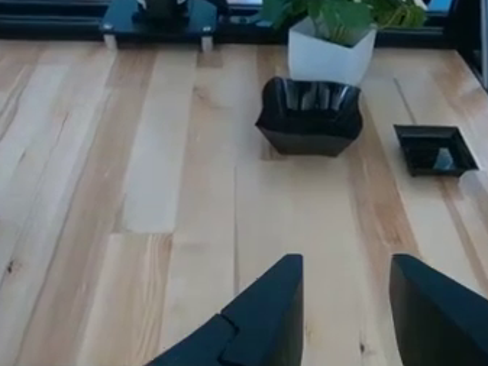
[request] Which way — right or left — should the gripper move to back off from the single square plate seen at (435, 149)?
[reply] left
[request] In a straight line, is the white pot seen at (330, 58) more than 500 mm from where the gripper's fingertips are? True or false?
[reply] false
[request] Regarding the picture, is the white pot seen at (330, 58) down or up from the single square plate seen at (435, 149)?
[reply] up
